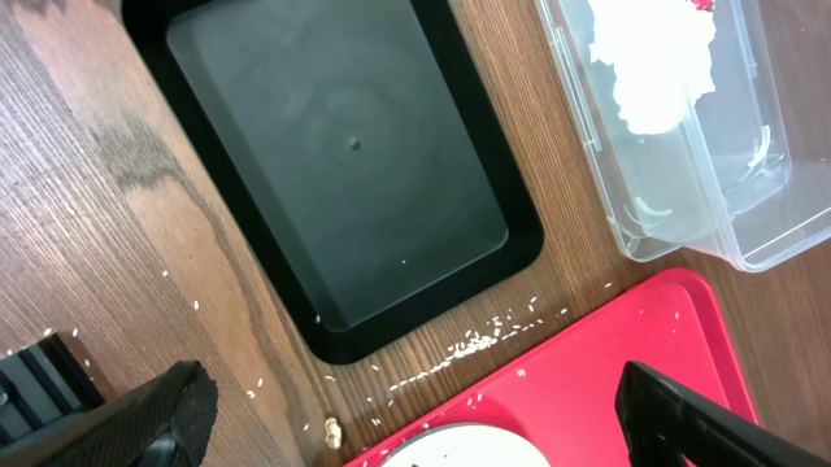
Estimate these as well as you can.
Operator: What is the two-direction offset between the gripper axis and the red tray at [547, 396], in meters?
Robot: Go 0.116 m to the right and 0.221 m down.
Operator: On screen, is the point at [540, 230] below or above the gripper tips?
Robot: The point at [540, 230] appears above the gripper tips in the image.
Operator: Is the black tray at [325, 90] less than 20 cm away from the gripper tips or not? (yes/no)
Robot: No.
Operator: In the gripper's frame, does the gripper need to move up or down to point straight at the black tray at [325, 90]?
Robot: Move up.
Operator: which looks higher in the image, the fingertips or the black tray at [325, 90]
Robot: In the image, the black tray at [325, 90] appears higher than the fingertips.
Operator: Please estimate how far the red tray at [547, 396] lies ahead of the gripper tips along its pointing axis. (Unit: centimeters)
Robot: 20.1 cm along the approach axis.
